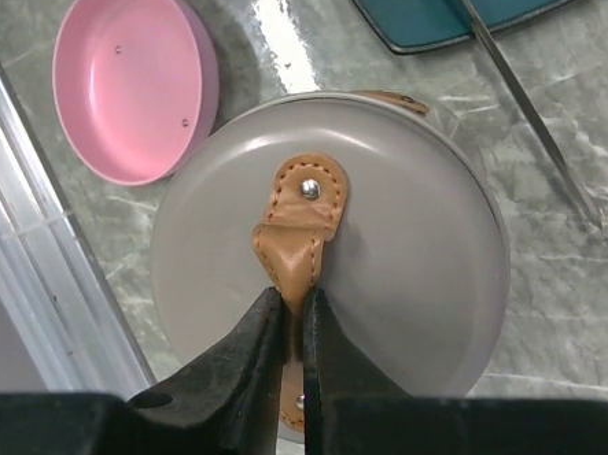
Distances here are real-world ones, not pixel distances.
1. Kindly provide the distance between the spot at (43, 207) and the spot at (253, 7).
7.9 inches
2. If I drew a straight line from the spot at (234, 171) to the spot at (400, 87), how long would it be?
6.7 inches
3. i need the depth for the spot at (586, 354)
11.5 inches
4. Where along the depth axis is the spot at (43, 207), counting from the camera?
14.7 inches
